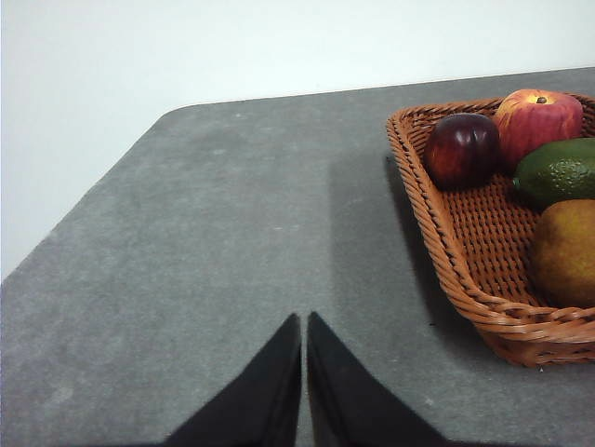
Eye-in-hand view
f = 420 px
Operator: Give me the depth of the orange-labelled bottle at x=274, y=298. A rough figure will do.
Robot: There isn't an orange-labelled bottle in this view.
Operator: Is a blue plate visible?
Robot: No
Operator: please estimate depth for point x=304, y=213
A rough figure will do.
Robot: Around 389 mm
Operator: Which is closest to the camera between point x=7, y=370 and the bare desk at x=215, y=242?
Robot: Point x=7, y=370
